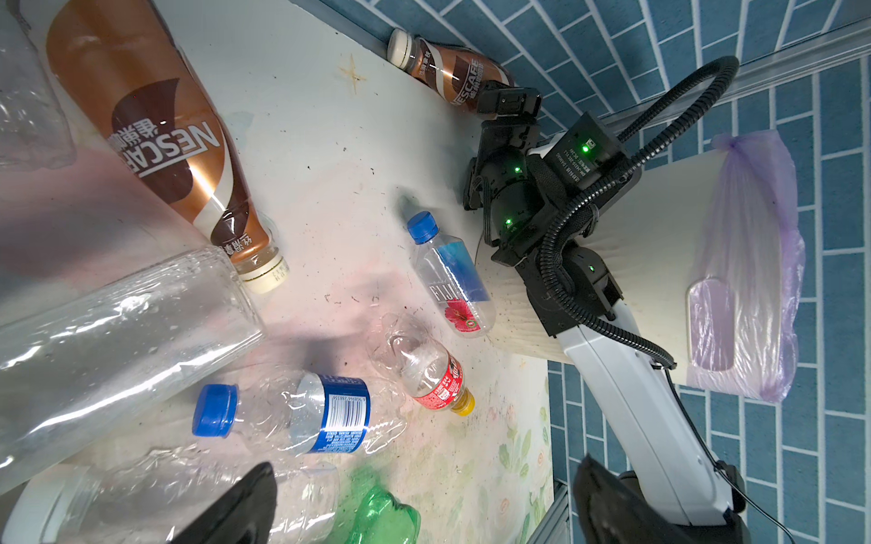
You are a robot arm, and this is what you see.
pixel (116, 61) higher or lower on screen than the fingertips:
higher
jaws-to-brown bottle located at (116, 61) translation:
left 145 mm, up 117 mm and forward 119 mm
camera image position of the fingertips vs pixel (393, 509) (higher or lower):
higher
